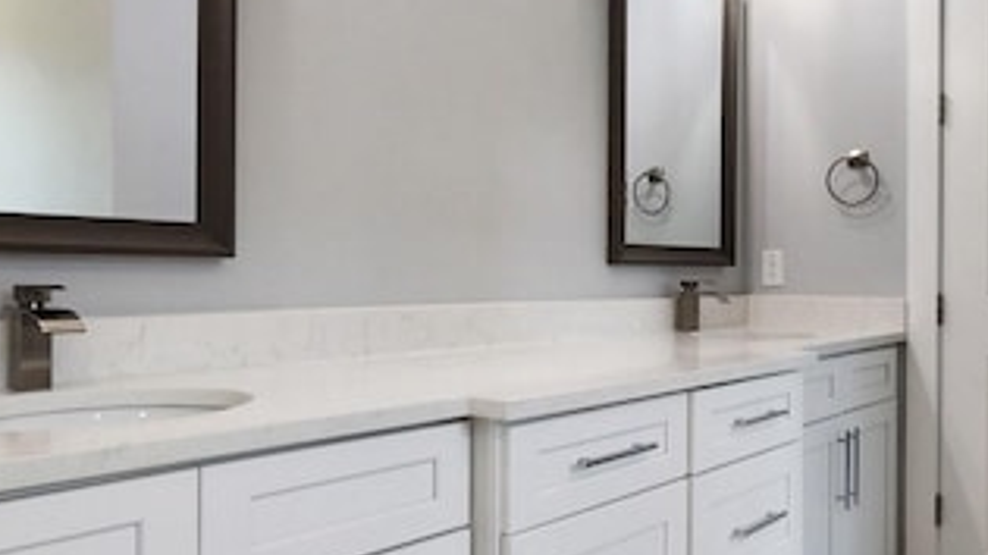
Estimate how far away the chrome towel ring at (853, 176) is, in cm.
281.1
